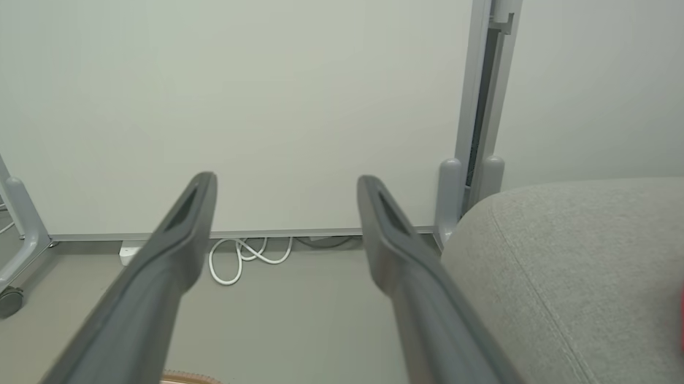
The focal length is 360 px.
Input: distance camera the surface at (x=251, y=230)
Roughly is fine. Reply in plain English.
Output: Roughly 79 centimetres.
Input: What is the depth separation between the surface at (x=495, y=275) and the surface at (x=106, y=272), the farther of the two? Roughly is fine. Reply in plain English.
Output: My estimate is 42 centimetres.
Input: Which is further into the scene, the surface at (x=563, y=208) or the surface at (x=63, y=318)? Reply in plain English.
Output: My answer is the surface at (x=63, y=318).
